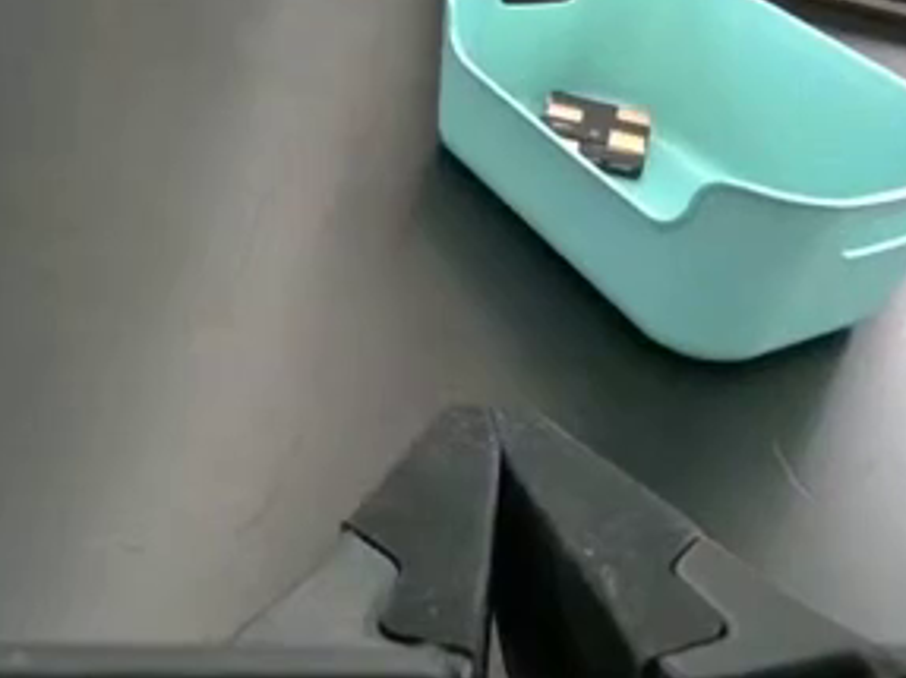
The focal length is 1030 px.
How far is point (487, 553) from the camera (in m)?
0.07
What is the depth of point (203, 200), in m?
0.42
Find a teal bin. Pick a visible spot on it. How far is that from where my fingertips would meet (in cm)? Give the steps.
Where the fingertips would meet: at (489, 458), depth ≈ 11.0 cm
Teal bin: at (816, 168), depth ≈ 48.5 cm
Ahead = object depth - fingertip depth = 48.5 - 11.0 = 37.5 cm
Right of the fingertips ≈ 19.0 cm
Down from the fingertips ≈ -7.2 cm
Distance = sqrt(ahead^2 + right^2 + down^2) = sqrt(37.5^2 + 19.0^2 + (-7.2)^2) = 42.7 cm
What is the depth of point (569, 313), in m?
0.41
